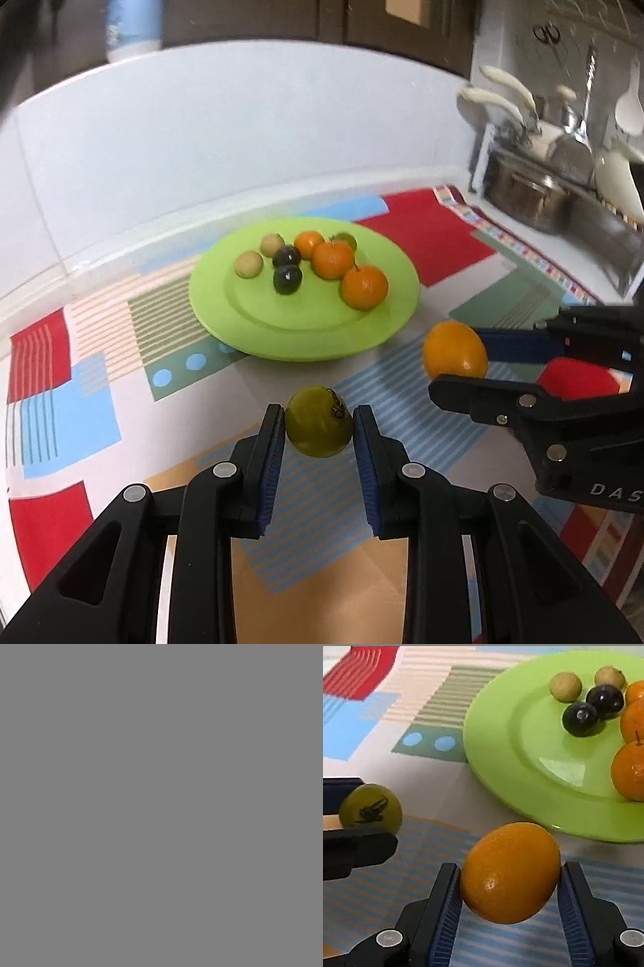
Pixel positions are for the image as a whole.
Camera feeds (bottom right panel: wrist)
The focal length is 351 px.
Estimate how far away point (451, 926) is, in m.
0.094
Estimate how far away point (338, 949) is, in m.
0.168
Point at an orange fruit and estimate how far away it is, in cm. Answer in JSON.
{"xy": [511, 872], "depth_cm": 10.0}
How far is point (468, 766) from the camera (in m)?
0.261
